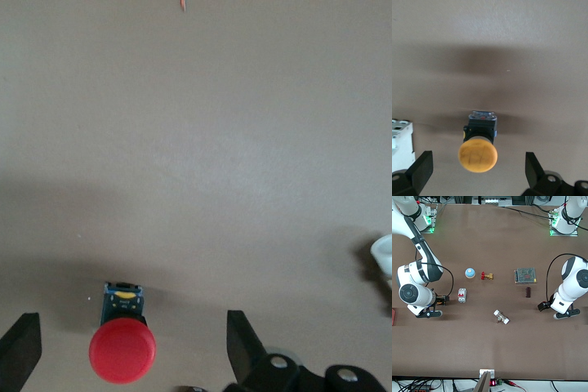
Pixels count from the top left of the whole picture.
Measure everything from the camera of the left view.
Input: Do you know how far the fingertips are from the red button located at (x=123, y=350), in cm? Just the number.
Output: 2.6
